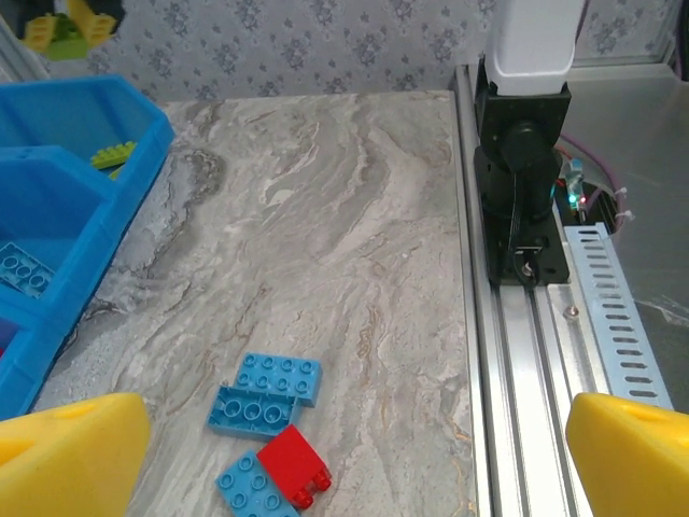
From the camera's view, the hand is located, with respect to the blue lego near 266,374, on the right.
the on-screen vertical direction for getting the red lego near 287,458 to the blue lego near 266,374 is up
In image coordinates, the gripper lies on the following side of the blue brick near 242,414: right.
